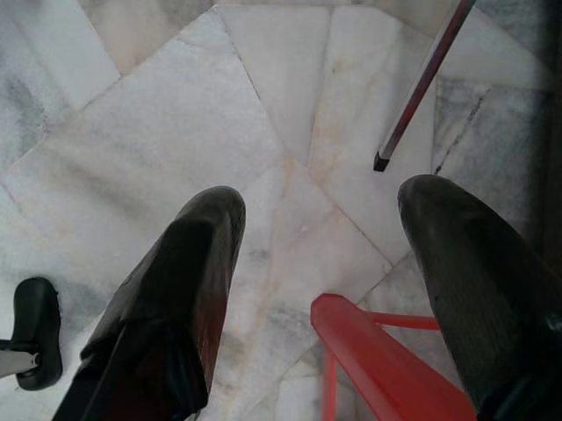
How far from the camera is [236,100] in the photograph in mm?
691

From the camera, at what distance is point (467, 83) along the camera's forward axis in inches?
29.07

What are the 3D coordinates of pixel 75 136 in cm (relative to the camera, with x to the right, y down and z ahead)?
(-38.5, -13.3, 66.0)

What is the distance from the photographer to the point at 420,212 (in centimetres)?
9.1

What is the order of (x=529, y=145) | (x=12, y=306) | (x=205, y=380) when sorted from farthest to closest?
(x=529, y=145) > (x=12, y=306) > (x=205, y=380)

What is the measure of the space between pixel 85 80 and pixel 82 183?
198 millimetres

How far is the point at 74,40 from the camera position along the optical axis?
673mm

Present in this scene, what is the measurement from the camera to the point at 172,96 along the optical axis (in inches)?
26.79

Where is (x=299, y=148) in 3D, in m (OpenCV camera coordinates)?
(0.034, -0.115, 0.696)

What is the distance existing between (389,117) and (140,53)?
19.83 inches

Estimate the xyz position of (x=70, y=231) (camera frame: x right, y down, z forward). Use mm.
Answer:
(-386, 43, 648)

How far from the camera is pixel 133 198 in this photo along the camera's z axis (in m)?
0.66

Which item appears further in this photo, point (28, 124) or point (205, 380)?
point (28, 124)

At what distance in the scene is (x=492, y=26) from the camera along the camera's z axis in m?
0.76

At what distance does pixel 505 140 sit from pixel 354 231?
0.38 meters

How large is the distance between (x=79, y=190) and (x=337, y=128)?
1.649 ft

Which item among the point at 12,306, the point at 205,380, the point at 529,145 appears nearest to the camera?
the point at 205,380

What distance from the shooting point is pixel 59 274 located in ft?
2.11

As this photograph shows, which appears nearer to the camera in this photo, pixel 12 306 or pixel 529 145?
pixel 12 306

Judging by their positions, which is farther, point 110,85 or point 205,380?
point 110,85

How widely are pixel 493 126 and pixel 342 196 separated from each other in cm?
35.7

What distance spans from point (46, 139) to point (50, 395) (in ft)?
1.52

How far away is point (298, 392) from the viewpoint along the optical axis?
66.5 cm
